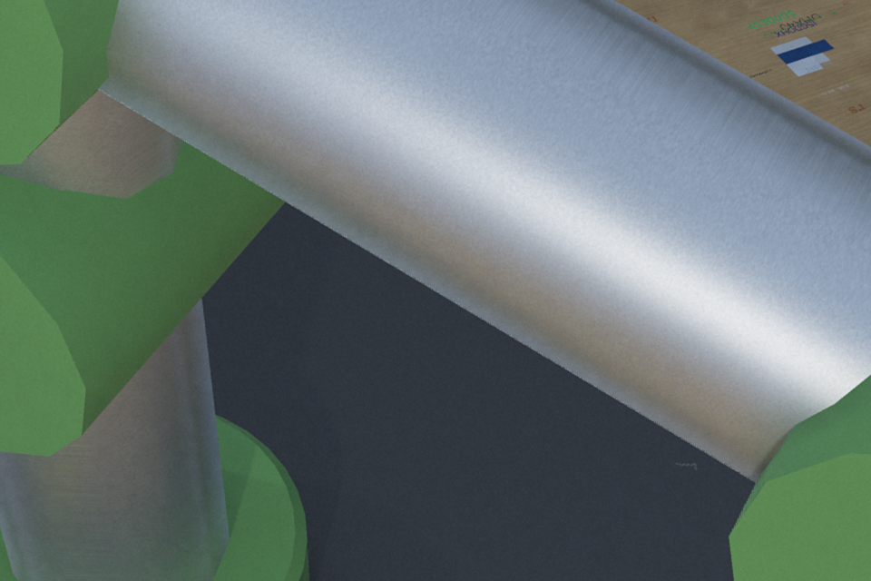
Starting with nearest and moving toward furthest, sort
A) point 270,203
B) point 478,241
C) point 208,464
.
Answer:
point 478,241, point 270,203, point 208,464

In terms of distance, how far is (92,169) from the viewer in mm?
427

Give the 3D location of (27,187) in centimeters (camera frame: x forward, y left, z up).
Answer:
(42.4, 10.0, 2.5)

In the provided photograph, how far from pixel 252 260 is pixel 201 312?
230 millimetres

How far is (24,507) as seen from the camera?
535 millimetres

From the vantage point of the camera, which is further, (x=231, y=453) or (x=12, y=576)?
(x=231, y=453)

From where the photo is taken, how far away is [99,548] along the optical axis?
542mm

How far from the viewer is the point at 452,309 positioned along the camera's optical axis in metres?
0.725

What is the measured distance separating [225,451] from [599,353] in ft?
0.960

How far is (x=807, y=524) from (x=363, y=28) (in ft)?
0.436

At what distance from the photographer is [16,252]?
0.416m

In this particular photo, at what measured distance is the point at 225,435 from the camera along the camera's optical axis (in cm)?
63.2

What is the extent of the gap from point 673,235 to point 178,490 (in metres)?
0.246

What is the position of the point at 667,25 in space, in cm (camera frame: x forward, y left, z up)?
(193.3, -25.9, 29.6)

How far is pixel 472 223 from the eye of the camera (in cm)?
35.4

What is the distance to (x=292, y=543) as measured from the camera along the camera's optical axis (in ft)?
1.968

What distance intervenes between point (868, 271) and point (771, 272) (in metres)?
0.019

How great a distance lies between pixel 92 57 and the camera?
0.364 metres

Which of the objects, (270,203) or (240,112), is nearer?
(240,112)

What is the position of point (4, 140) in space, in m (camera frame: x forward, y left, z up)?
(0.380, 0.095, 0.033)

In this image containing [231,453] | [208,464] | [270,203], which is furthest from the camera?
[231,453]

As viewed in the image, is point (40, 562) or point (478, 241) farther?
point (40, 562)

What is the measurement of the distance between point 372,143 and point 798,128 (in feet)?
0.288
